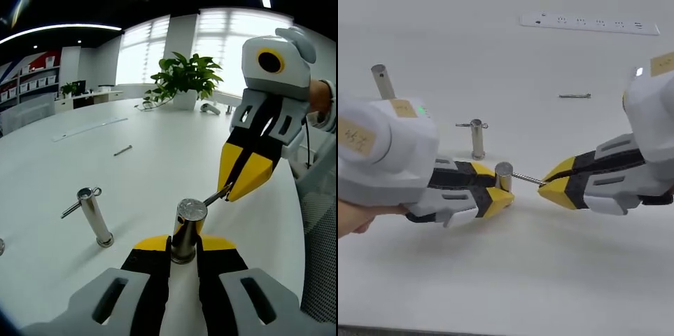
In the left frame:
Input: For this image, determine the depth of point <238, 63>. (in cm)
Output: 175.7cm.
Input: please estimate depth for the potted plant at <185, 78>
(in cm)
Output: 69.2cm.
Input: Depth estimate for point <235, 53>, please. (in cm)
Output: 169.1cm.
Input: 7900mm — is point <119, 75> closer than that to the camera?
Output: Yes.
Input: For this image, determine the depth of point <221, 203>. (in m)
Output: 0.187m.
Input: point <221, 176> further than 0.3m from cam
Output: No.
